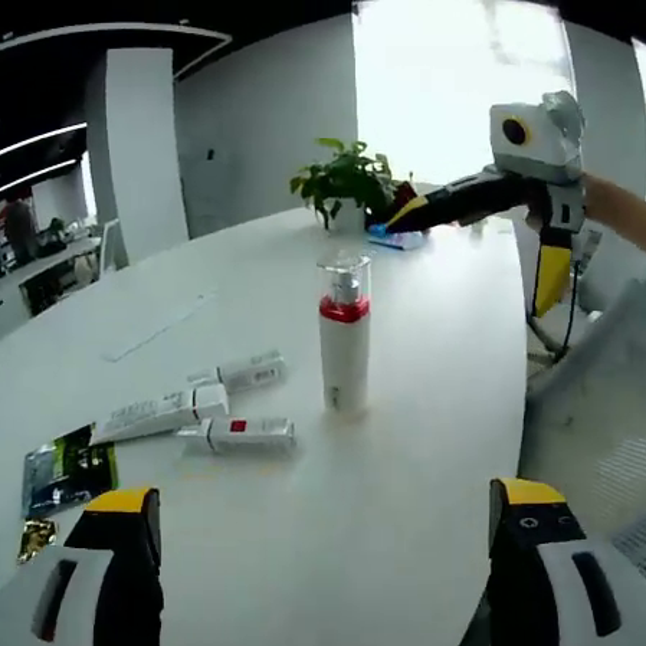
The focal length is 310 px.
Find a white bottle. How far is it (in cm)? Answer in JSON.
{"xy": [347, 294], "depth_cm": 25.1}
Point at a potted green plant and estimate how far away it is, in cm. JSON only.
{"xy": [353, 186], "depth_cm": 89.0}
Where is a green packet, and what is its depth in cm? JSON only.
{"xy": [78, 481], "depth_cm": 23.2}
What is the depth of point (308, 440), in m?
0.297
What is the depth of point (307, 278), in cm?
66.3
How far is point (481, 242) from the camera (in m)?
0.947
